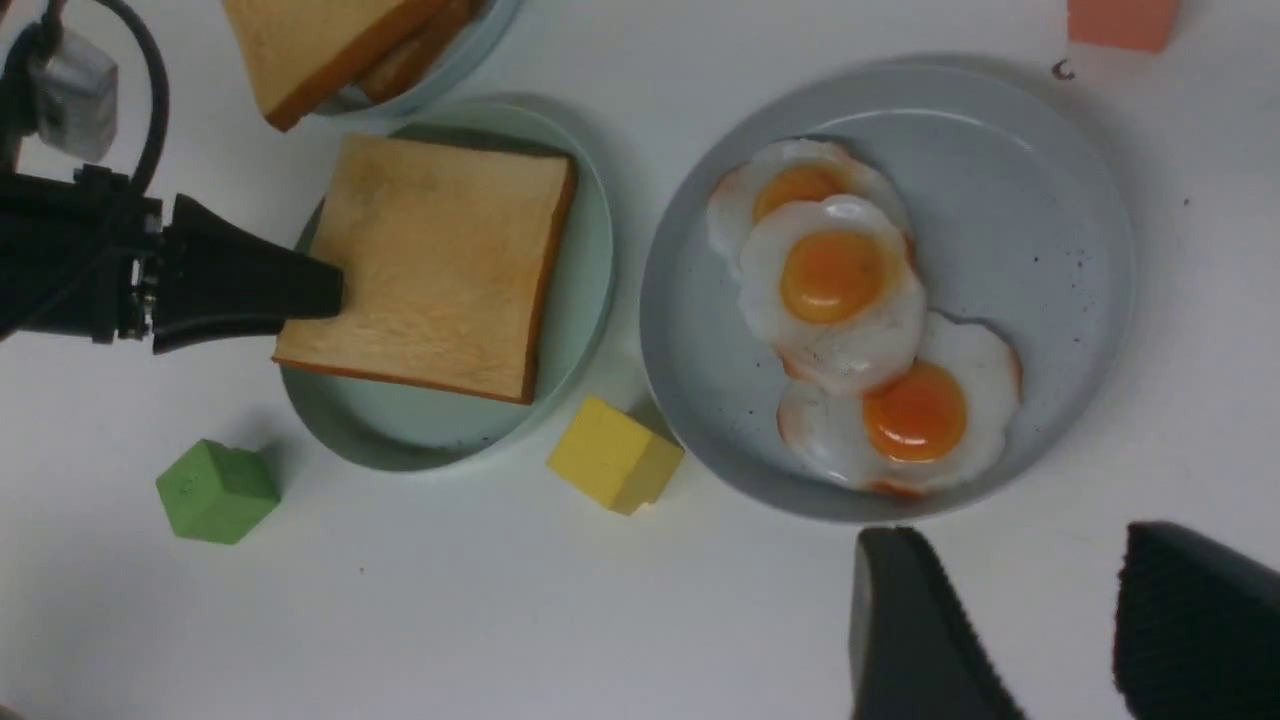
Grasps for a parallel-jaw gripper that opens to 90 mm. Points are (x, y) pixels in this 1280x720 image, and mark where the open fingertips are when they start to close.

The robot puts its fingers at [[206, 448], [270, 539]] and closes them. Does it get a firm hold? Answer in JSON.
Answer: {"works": true}

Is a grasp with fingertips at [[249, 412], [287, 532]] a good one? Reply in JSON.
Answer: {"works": false, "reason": "blocked"}

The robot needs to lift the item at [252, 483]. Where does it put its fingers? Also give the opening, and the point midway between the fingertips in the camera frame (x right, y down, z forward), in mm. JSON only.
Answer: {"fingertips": [[218, 435], [255, 555]], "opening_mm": 72, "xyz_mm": [-211, 58, 455]}

